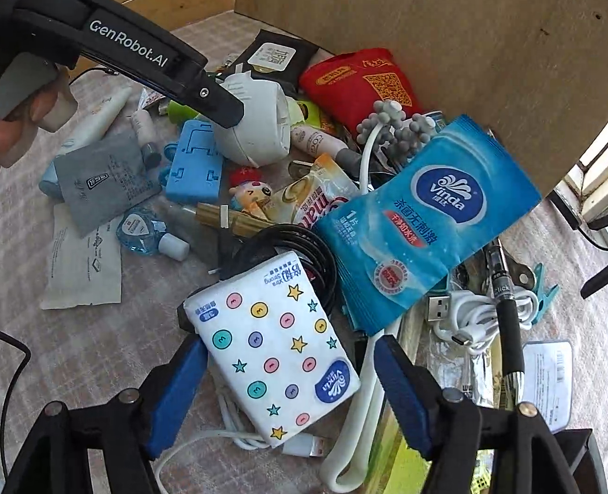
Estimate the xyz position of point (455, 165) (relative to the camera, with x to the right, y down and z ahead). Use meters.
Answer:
(0.079, -0.043, 0.129)

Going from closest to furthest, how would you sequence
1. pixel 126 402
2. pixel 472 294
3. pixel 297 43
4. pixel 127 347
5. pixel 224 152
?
pixel 126 402
pixel 472 294
pixel 127 347
pixel 224 152
pixel 297 43

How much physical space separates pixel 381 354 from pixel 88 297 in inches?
7.07

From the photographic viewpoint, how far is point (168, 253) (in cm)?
16.3

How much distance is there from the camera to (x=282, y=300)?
11.4 cm

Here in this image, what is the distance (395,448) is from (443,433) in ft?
0.26

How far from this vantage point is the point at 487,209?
118 millimetres

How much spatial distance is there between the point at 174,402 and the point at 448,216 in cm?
13.5

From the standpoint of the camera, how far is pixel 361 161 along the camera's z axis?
0.16m

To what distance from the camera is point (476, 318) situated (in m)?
0.12

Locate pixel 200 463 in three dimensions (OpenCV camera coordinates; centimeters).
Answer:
(-5.7, 12.1, 11.8)

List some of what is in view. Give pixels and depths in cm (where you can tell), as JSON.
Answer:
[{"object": "star-dot tissue pack", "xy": [277, 348], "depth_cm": 10.8}, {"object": "white cable", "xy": [242, 446]}]

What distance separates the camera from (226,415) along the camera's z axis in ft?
0.39

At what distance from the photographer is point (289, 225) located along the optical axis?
145 mm

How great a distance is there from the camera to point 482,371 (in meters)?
0.12

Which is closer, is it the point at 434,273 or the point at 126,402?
the point at 126,402

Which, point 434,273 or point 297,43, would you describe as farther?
point 297,43

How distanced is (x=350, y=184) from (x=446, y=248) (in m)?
0.07
